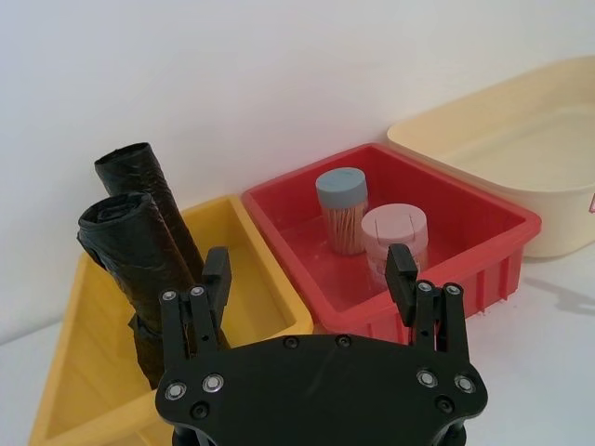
Prompt: How far apart, point to point, are the spot at (x=282, y=370) and the bag at (x=121, y=265)? Report lengths in meters. A rough figure will do. Leave out the unit.
Response: 0.16

Prompt: The spot at (x=367, y=395) nearer to the lens than the spot at (x=121, y=385)? Yes or no?
Response: Yes

Prompt: What's the depth to the spot at (x=430, y=186)? Report lengths in meters. A rough figure will do. Leave out the unit.
Response: 0.37

